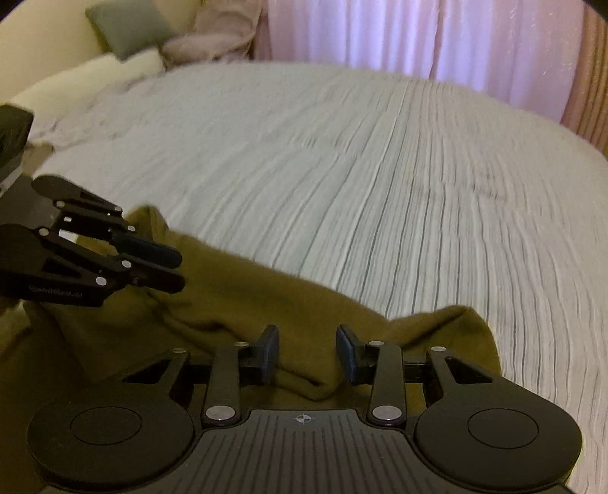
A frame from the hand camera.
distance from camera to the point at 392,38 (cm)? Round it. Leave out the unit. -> 81
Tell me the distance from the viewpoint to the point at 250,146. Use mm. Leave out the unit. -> 329
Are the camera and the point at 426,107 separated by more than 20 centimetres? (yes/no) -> yes
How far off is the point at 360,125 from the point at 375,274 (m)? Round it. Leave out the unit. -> 0.28
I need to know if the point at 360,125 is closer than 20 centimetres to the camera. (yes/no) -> no
